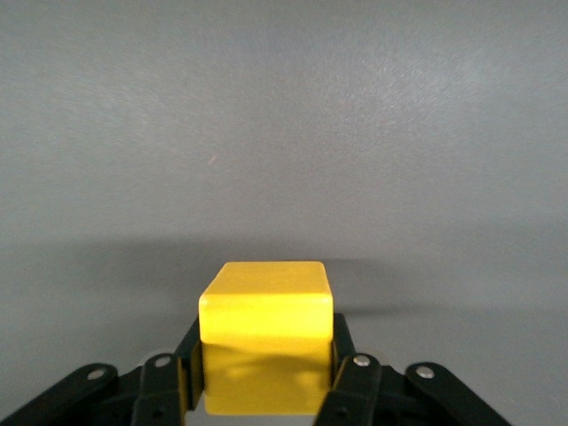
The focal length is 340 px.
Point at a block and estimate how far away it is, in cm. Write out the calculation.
Position in the image: (264, 333)
Edge pixels: (200, 338), (333, 338)
Span in pixels = 333 - 200 = 133 px
Actual span ≈ 5.1 cm
Depth = focal length · actual span / span in pixels = 340 · 5.1 / 133 = 13.0 cm
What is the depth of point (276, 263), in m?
0.177
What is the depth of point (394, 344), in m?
0.222
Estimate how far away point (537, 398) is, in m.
0.226
